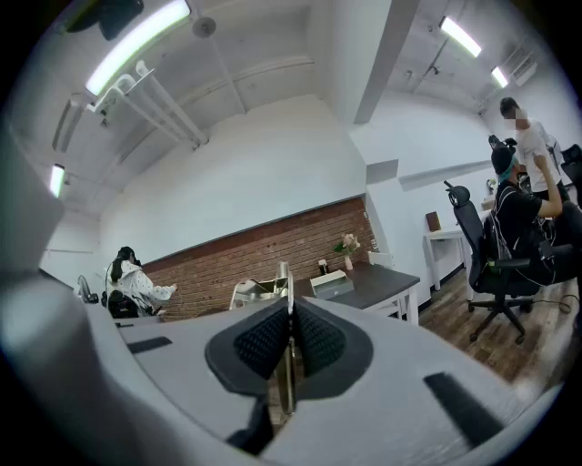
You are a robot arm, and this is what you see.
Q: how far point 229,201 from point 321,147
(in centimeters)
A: 117.3 cm.
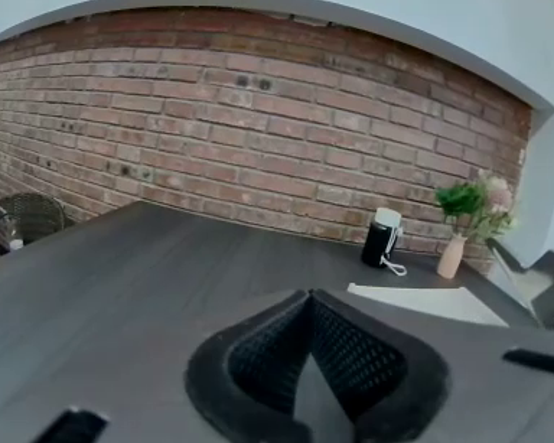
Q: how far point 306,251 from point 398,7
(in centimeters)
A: 71.8 cm.
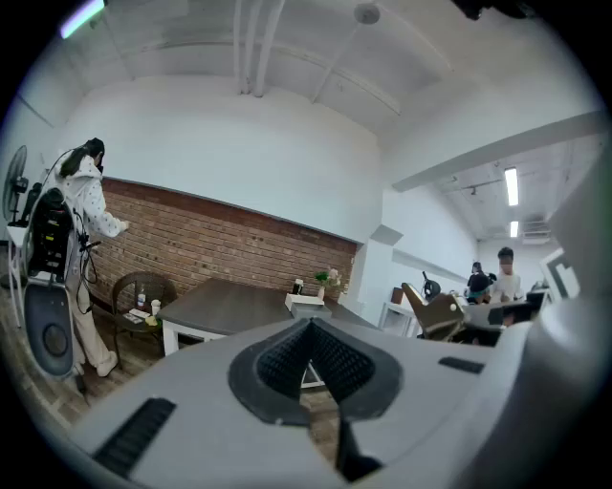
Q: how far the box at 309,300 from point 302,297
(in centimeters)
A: 5.6 cm.
